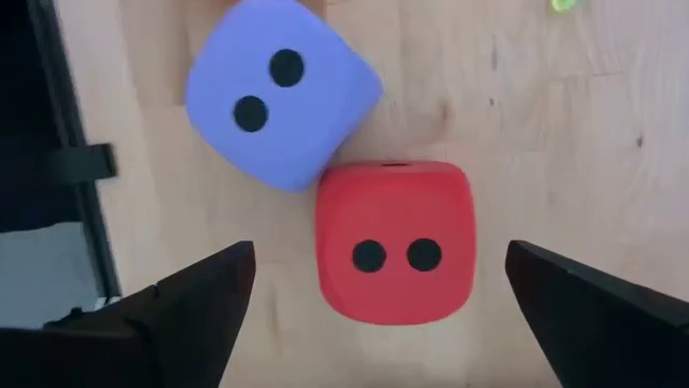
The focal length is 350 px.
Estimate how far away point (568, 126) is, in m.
0.234
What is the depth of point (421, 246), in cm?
16.1
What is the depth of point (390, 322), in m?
0.171
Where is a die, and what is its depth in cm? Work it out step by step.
Position in the image: (283, 87)
Edges: (209, 38), (340, 142)
Apparent size = √((340 − 209)² + (142 − 38)²) = 167 px
Physical size ≈ 7.6 cm
Depth = focal length × physical size ÷ apparent size = 350 × 7.6 ÷ 167 = 15.9 cm
